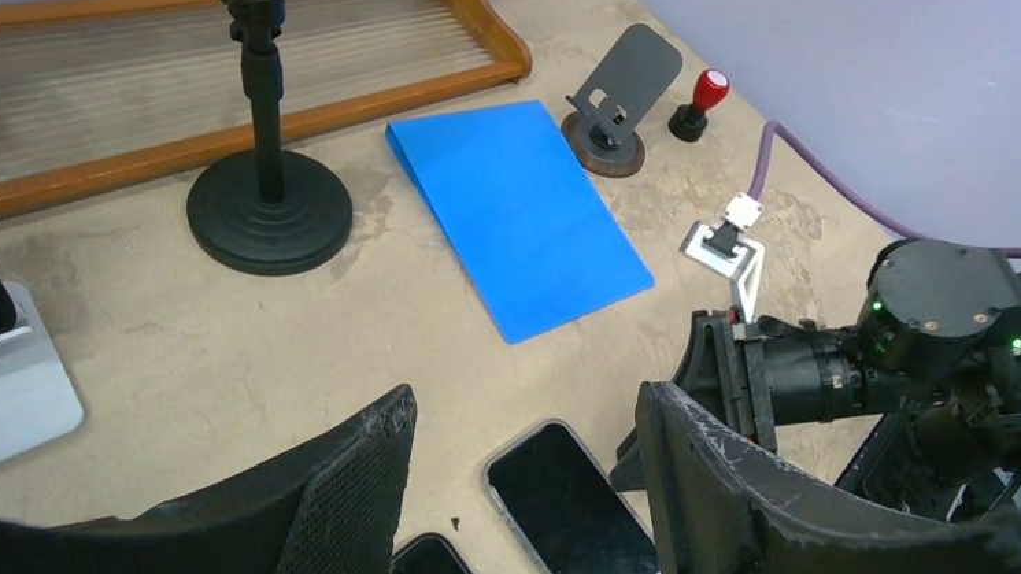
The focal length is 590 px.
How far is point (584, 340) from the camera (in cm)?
48.0
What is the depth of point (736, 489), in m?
0.087
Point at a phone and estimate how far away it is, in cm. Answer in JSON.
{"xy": [587, 540], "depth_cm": 38.6}
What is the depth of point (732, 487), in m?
0.089
